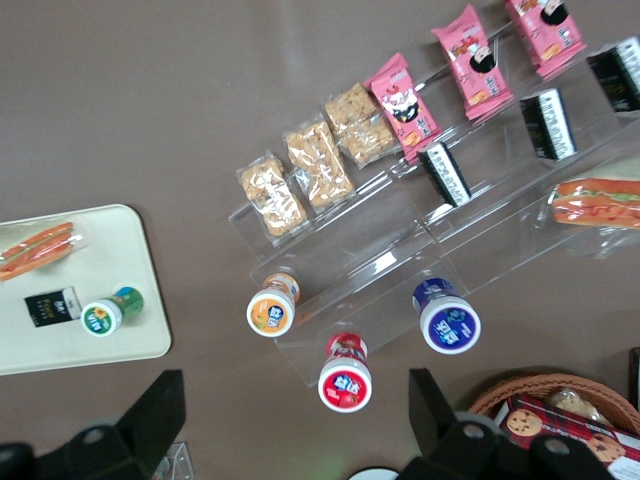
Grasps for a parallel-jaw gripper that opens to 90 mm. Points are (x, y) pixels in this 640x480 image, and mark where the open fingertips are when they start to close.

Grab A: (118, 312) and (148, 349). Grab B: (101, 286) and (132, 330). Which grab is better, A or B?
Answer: B

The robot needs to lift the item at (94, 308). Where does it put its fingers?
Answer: [[96, 293], [125, 331]]

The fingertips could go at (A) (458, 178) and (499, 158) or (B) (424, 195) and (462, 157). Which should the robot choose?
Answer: B

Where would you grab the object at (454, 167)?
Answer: [[422, 184], [461, 162]]

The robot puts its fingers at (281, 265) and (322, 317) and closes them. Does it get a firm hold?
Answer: No

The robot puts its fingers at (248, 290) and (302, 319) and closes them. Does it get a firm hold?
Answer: Yes

